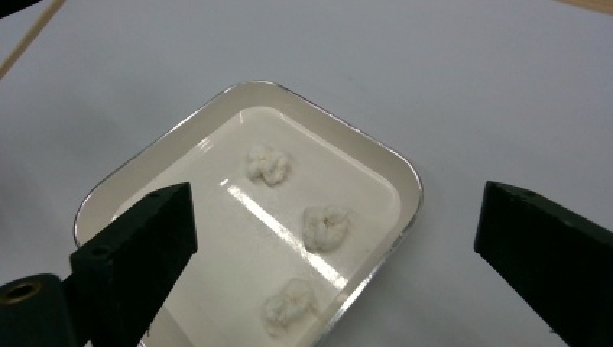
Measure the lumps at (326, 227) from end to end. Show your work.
Real span ≈ 2.3 cm
Endpoints: (326, 207), (326, 252)
Span in the image = 252 − 207 = 45 px
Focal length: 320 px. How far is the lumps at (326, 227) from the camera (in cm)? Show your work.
Depth = focal length × real span ÷ span in the image = 320 × 2.3 ÷ 45 = 16.4 cm
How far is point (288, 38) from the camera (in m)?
0.274
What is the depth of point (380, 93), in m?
0.223
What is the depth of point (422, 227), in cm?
16.6
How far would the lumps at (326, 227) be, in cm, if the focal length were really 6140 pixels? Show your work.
Depth = focal length × real span ÷ span in the image = 6140 × 2.3 ÷ 45 = 313.8 cm
